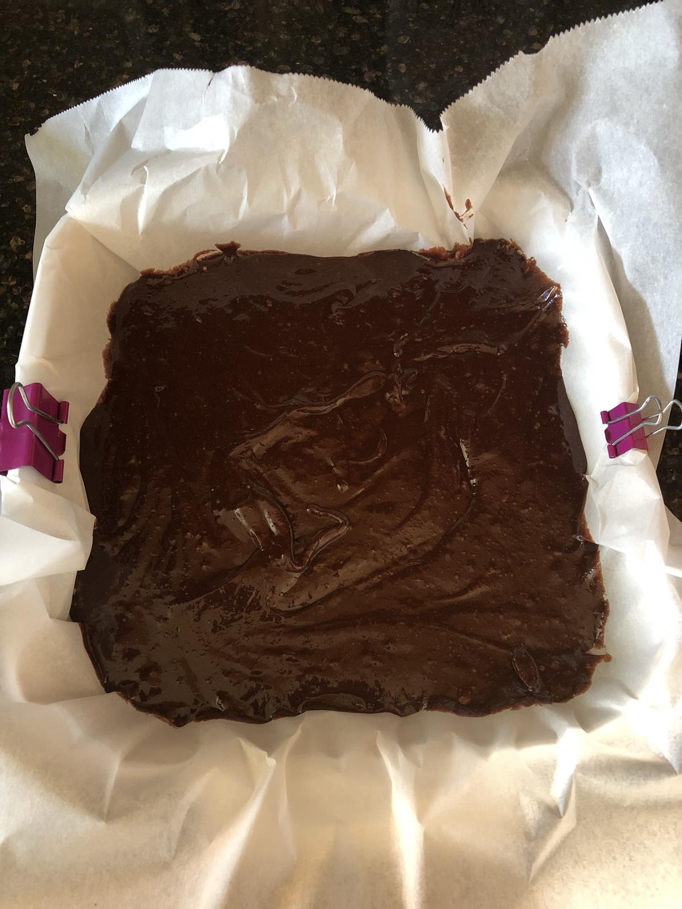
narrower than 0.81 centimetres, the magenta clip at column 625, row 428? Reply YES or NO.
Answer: NO
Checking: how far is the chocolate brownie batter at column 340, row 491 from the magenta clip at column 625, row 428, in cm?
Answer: 11.2
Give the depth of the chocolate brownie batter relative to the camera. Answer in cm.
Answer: 31.9
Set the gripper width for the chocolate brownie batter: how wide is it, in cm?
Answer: 19.9
